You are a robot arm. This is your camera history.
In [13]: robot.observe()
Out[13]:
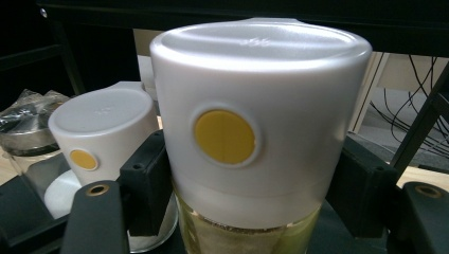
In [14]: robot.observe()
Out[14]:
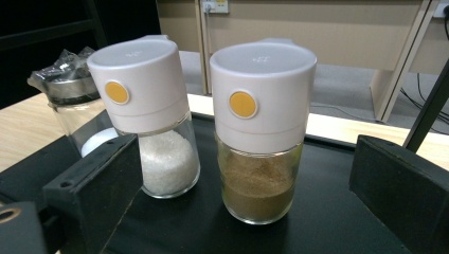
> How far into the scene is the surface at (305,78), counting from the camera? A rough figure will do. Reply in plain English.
The surface at (305,78) sits 12 centimeters from the camera.
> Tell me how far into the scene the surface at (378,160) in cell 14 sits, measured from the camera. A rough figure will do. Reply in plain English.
The z-distance from the camera to the surface at (378,160) in cell 14 is 8 centimeters.
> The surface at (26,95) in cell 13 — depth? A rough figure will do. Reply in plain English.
The range from the camera to the surface at (26,95) in cell 13 is 19 centimeters.
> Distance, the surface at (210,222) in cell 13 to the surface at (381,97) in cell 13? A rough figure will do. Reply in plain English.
Going straight from the surface at (210,222) in cell 13 to the surface at (381,97) in cell 13 covers 224 centimeters.
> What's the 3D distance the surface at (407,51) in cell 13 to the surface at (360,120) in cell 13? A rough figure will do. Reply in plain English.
Straight-line distance, the surface at (407,51) in cell 13 to the surface at (360,120) in cell 13: 147 centimeters.
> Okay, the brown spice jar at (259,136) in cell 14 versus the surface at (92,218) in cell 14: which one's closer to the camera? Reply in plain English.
Between the brown spice jar at (259,136) in cell 14 and the surface at (92,218) in cell 14, the one that comes first in depth is the surface at (92,218) in cell 14.
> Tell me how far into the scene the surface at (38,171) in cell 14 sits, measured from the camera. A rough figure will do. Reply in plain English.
The camera depth at the surface at (38,171) in cell 14 is 25 centimeters.
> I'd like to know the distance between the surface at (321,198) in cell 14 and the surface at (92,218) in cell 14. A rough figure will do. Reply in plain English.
The actual distance between the surface at (321,198) in cell 14 and the surface at (92,218) in cell 14 is close to 19 centimeters.
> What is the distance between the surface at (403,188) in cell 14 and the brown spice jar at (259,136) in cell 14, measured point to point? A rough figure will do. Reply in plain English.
As the crow flies, the surface at (403,188) in cell 14 to the brown spice jar at (259,136) in cell 14 is 7 centimeters.
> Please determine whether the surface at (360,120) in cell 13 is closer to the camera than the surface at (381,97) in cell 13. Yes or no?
yes
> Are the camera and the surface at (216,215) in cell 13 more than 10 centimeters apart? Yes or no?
no
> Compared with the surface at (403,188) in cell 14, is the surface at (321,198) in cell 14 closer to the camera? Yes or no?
no
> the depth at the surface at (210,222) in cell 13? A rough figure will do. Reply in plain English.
By my estimate, the surface at (210,222) in cell 13 is 7 centimeters from the camera.
